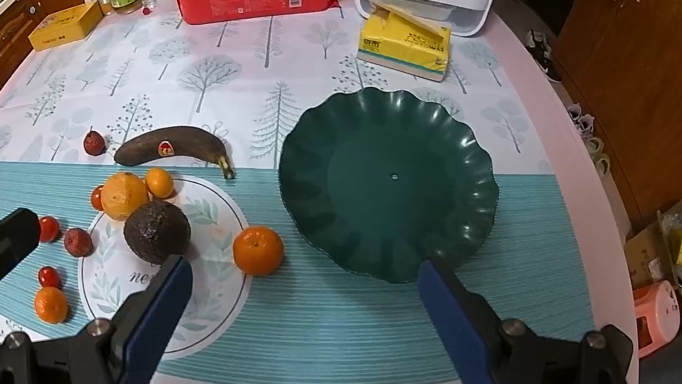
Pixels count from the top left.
> Going straight to the big yellow-orange fruit located at <123, 190> from the small orange located at <257, 249>, does the wrist move toward the image's left or right side?
a) left b) right
a)
> Rotate this image 180 degrees: would the dark banana then appear lower than the small orange located at <257, 249>?
a) no b) yes
b)
> If the small orange located at <257, 249> and the big yellow-orange fruit located at <123, 190> were swept leftward together in the camera's view, which of the big yellow-orange fruit located at <123, 190> or the small orange located at <257, 249> would be at the back, liable to be bumped from behind?
a) the small orange b) the big yellow-orange fruit
a)
> At the same range, which of the green plate located at <388, 183> or the small orange located at <257, 249> would return more points to a depth camera?
a) the small orange b) the green plate
b)
> If I pad the canvas so the dark banana ends up centred, which side needs the extra padding, right or left?
a) left b) right
a)
> If the avocado swapped spots with whatever lies at the centre of the frame, would the centre item head left or right?
a) left b) right
a)
